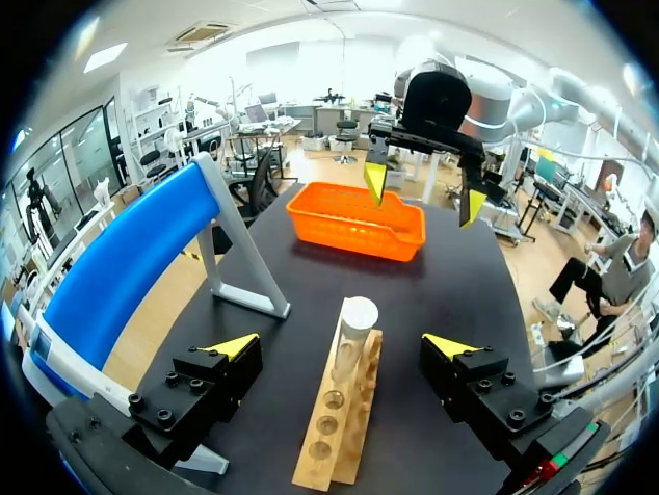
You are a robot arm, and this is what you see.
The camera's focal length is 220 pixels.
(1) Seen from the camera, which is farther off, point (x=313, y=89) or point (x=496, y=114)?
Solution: Point (x=313, y=89).
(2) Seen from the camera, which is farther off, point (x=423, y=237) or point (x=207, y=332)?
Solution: Point (x=423, y=237).
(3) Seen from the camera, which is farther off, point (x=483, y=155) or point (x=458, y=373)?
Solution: Point (x=483, y=155).
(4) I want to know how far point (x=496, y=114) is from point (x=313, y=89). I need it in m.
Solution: 5.454m.
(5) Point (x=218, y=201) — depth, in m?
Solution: 0.226m.
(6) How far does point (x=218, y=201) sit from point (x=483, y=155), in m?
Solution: 0.313m.
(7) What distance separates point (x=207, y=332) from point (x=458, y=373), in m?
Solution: 0.391m.
